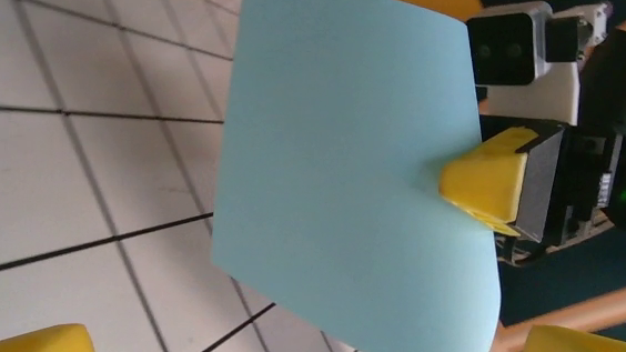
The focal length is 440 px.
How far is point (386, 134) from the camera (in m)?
0.212
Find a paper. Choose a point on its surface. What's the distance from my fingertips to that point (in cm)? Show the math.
Where the fingertips would meet: pixel (306, 347), depth ≈ 9.4 cm
Paper: pixel (352, 104), depth ≈ 21.1 cm
Ahead = object depth - fingertip depth = 21.1 - 9.4 = 11.7 cm
Right of the fingertips ≈ 2.4 cm
Down from the fingertips ≈ -7.4 cm
Distance = sqrt(ahead^2 + right^2 + down^2) = sqrt(11.7^2 + 2.4^2 + (-7.4)^2) = 14.1 cm
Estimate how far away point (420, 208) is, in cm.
22.0
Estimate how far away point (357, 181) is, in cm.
22.4
